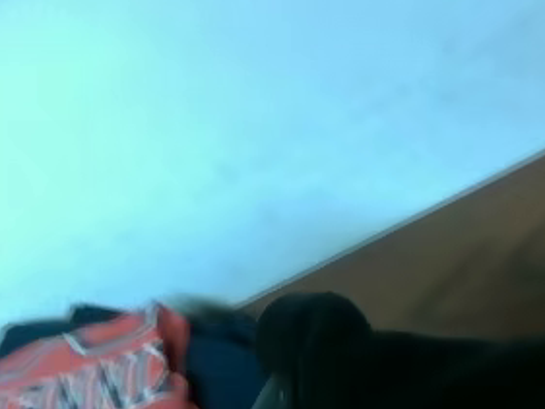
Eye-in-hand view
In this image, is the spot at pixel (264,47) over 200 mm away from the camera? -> yes
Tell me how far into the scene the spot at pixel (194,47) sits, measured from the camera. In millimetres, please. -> 448 mm
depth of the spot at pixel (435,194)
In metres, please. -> 0.587 m
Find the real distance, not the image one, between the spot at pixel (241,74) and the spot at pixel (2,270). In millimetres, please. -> 259 mm
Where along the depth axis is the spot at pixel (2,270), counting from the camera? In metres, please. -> 0.539 m
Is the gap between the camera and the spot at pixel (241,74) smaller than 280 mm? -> no
